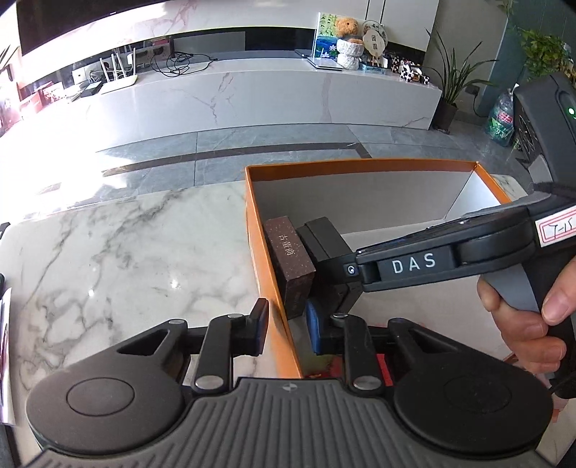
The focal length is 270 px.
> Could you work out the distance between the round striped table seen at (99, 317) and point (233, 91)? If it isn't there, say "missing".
missing
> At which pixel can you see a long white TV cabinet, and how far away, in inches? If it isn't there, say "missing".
(252, 97), 45.6 in
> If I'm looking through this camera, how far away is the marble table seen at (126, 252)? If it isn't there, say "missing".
about 11.5 in
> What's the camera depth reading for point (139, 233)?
about 12.3 in
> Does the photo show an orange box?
yes
